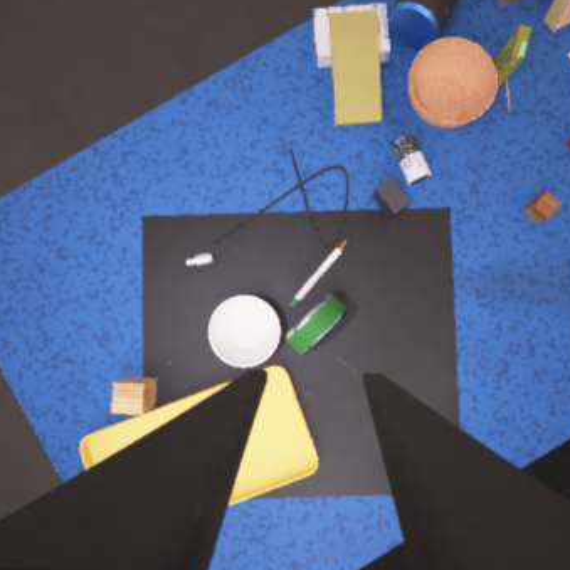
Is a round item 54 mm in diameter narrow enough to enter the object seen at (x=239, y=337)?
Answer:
yes
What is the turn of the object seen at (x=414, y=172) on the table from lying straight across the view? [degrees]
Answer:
67
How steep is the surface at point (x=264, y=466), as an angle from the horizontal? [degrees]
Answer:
0
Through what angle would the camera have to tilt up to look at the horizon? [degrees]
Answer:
84
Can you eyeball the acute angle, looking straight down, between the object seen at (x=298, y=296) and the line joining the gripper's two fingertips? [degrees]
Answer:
51
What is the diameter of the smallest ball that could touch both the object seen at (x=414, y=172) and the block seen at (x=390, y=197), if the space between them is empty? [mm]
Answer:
23
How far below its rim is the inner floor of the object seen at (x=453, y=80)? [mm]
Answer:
45
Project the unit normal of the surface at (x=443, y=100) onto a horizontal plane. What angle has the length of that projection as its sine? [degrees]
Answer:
0
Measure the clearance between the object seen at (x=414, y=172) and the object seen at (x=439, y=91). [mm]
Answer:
23
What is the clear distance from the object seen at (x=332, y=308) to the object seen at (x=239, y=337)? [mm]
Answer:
10
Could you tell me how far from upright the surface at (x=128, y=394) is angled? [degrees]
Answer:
90
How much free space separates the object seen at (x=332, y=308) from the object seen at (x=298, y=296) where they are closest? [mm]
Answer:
20
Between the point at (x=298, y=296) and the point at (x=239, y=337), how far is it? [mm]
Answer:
101
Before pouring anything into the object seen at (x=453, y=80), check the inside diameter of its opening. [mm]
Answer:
115
